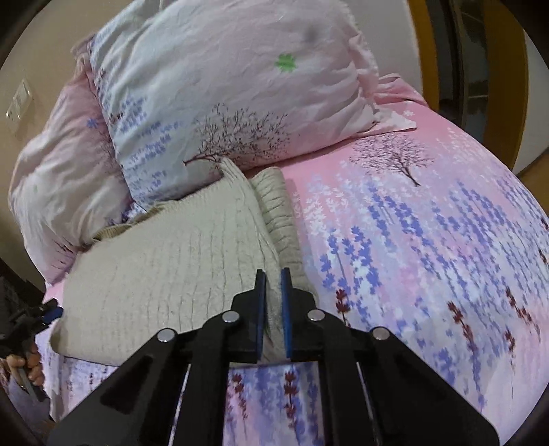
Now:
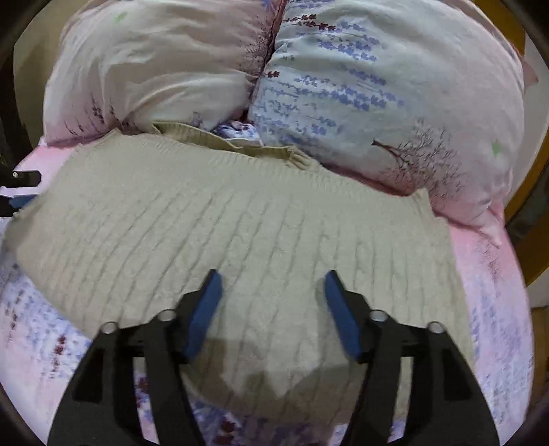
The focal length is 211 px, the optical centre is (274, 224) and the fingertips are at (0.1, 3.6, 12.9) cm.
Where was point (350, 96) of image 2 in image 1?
[152, 150]
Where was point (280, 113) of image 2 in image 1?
[137, 188]
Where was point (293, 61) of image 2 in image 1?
[121, 153]
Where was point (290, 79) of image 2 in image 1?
[127, 164]
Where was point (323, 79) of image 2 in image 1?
[138, 151]
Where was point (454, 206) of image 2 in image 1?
[293, 144]
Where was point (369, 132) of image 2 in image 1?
[177, 161]
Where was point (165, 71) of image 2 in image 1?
[77, 206]
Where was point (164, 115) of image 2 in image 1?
[93, 230]
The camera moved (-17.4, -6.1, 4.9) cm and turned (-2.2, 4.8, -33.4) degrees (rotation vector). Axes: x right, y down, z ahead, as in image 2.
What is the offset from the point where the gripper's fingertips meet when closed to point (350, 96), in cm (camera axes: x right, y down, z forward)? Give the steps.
In image 1: (152, 150)
Lens distortion: too large to triangulate
Depth by eye ≈ 17.3 cm
Right of the camera ≈ 7.6 cm
Down from the camera ≈ -12.8 cm
Offset = (right, down, depth) − fingertips = (7.6, -12.8, 17.3) − (0.1, 3.6, 12.9) = (7.5, -16.4, 4.4) cm
Between the fingers? no
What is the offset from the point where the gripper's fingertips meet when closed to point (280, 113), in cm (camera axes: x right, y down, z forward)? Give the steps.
In image 1: (137, 188)
Lens distortion: too large to triangulate
Depth by eye ≈ 21.0 cm
Right of the camera ≈ 0.6 cm
Down from the camera ≈ -12.2 cm
Offset = (right, down, depth) − fingertips = (0.6, -12.2, 21.0) − (0.1, 3.6, 12.9) = (0.5, -15.8, 8.1) cm
Between the fingers? no
